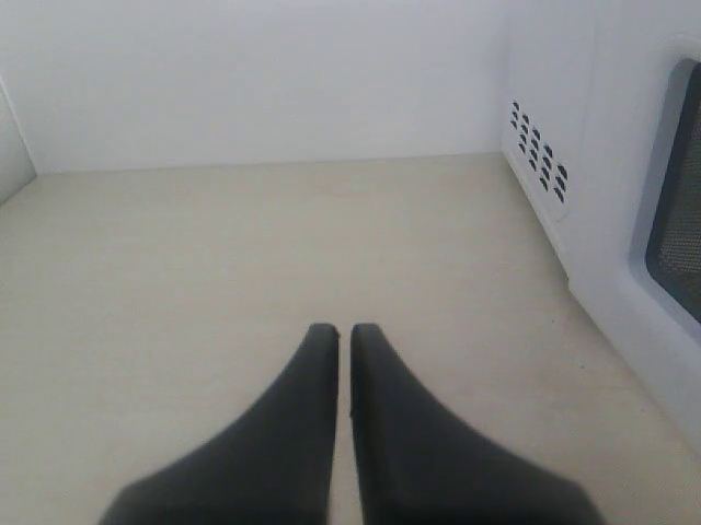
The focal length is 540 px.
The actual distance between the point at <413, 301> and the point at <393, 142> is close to 0.28 m.
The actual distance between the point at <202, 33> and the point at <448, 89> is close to 0.28 m.
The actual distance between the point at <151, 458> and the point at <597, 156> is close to 0.35 m.
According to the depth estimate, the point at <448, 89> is 0.62 m from the camera.
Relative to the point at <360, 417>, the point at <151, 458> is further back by 0.23 m.
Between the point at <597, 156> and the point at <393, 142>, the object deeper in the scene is the point at <393, 142>.
